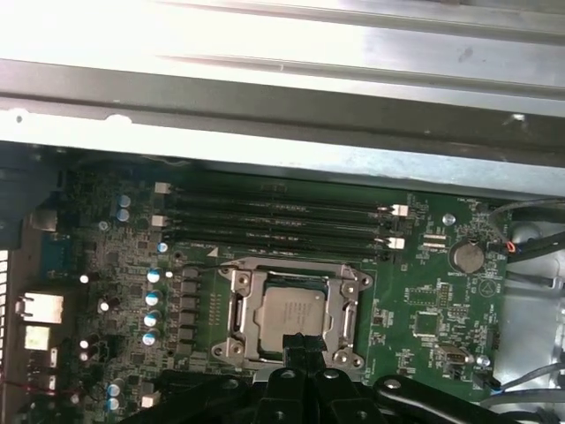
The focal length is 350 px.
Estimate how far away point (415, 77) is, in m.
0.256
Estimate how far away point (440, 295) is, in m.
0.239
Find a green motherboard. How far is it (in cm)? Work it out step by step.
Location: (169, 233)
Opposite edges: (86, 297), (504, 273)
Size in pixels = sqrt((504 - 86)^2 + (297 - 273)^2) = 419 px
Real size ≈ 28.7 cm
Distance from the camera = focal length * real size / size in pixels = 350 * 28.7 / 419 = 24.0 cm
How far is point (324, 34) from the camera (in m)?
0.254
